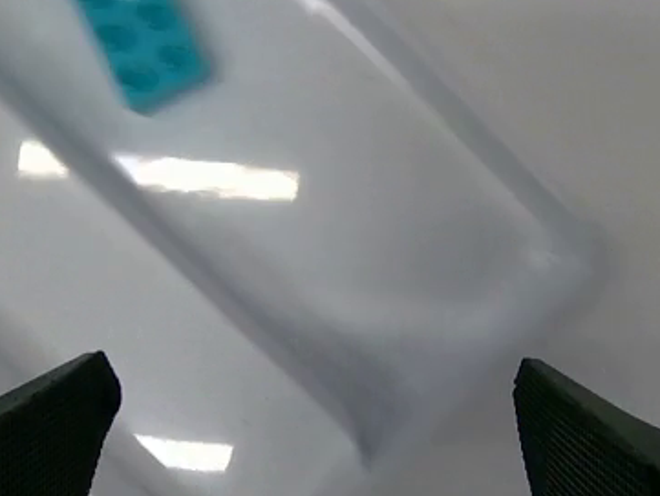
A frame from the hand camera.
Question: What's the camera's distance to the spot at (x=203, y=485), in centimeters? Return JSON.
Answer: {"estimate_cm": 27.5}

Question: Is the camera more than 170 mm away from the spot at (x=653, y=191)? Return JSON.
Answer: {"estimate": true}

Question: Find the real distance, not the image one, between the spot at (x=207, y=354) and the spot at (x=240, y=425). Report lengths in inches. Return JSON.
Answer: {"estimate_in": 1.2}

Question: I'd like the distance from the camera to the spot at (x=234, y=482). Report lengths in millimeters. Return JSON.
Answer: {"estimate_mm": 275}

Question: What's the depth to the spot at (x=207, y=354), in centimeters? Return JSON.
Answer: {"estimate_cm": 27.4}

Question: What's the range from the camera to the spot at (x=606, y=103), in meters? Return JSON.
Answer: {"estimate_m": 0.273}

